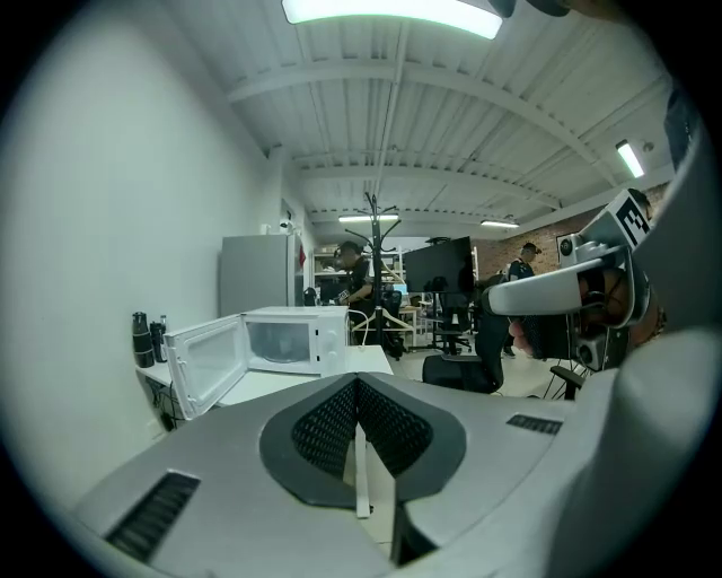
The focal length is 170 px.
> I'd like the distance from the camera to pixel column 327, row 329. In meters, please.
0.589 m
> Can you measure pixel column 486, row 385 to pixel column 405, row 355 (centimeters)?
169.9 cm
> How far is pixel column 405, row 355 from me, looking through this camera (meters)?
2.527 m
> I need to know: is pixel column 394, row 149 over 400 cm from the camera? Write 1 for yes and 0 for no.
0
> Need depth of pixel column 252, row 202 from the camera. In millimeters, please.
1442 mm
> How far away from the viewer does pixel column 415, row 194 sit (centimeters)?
311.5 cm
